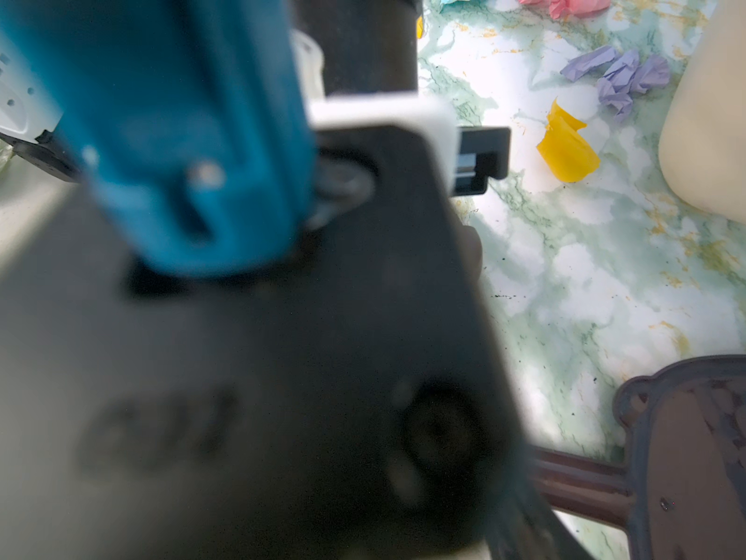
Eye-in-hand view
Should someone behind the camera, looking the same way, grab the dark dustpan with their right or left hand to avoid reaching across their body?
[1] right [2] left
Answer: 1
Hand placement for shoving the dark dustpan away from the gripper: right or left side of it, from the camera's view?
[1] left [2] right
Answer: 1
